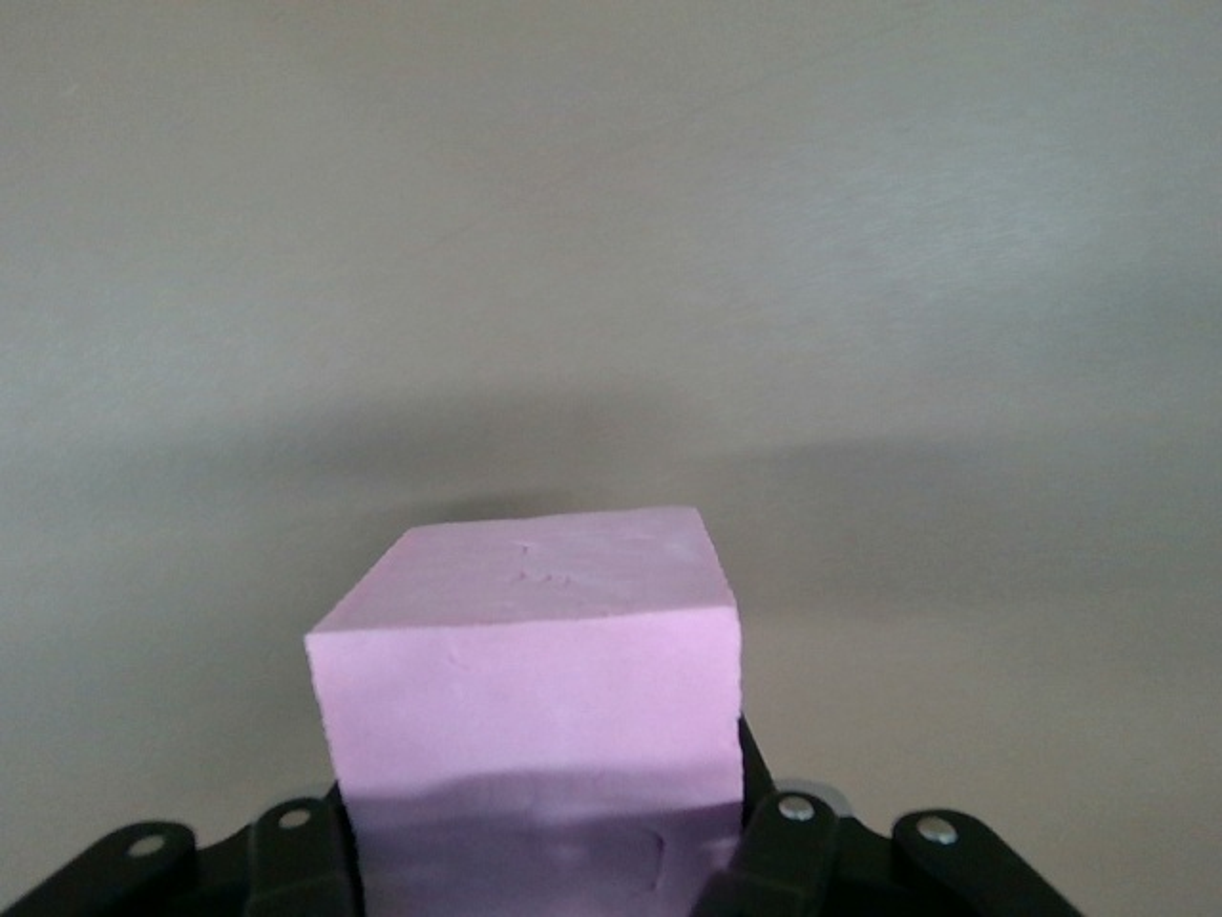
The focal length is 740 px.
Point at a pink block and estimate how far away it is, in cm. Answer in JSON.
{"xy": [527, 692], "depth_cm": 10.9}
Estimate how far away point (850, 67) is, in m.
0.25
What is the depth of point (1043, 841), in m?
0.29
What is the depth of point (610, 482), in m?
0.27
